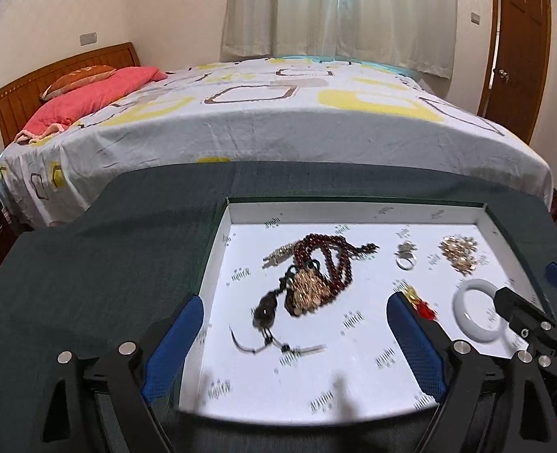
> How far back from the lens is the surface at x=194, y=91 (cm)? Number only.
68.6
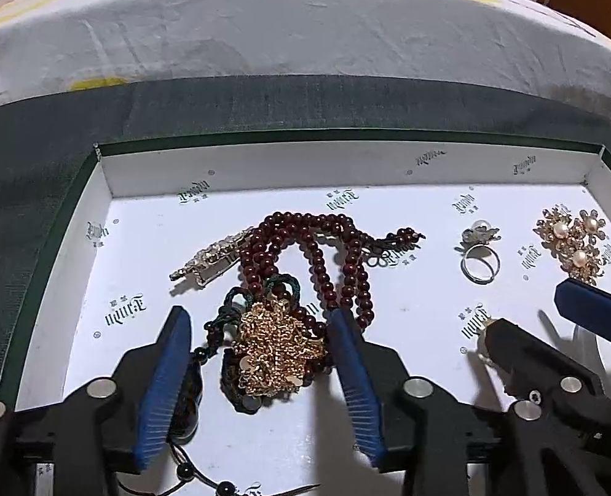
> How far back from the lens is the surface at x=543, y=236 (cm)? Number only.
18.7
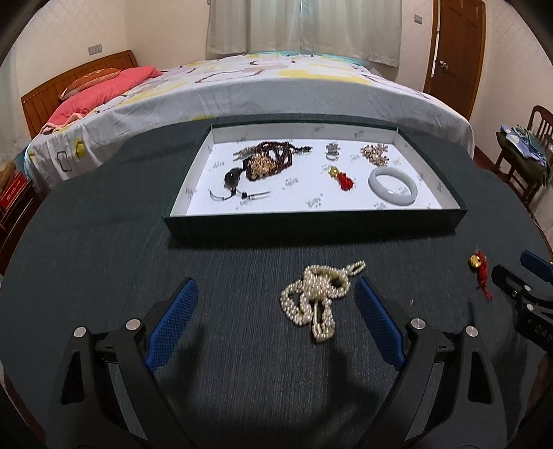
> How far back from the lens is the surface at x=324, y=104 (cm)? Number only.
45.1
